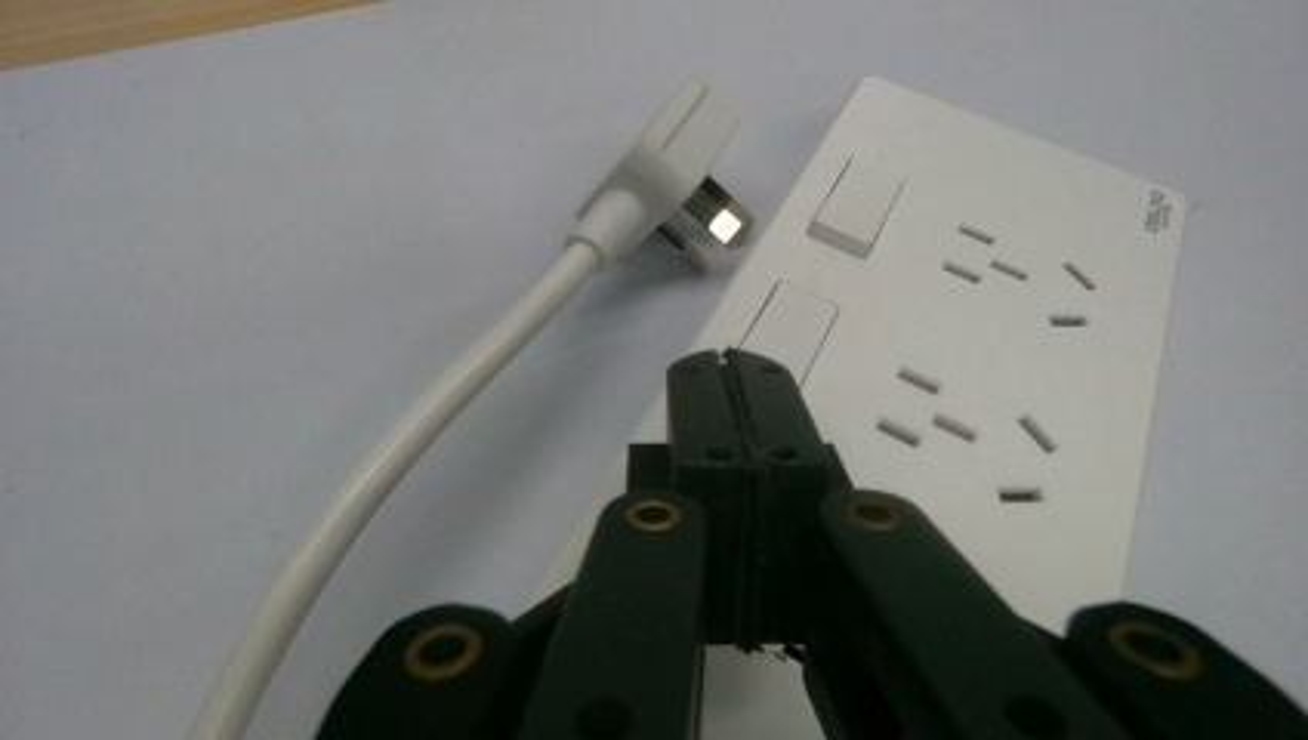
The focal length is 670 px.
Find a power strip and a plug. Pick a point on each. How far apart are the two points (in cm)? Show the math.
Power strip: at (951, 288), depth: about 14.2 cm
Plug: at (661, 183), depth: about 14.4 cm
Gap across the image: about 6.6 cm
Depth gap = 14.4 - 14.2 = 0.2 cm
Straight-line distance = sqrt(gap across the image^2 + depth gap^2) = sqrt(6.6^2 + 0.2^2) = 6.6 cm
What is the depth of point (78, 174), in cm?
17.6
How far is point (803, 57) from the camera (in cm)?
22.1
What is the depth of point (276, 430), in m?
0.143
